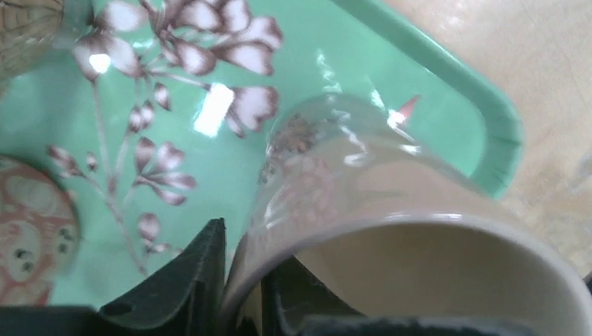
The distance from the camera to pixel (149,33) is 8 inches.
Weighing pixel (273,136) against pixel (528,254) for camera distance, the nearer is pixel (528,254).
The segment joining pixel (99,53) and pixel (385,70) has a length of 6 inches.
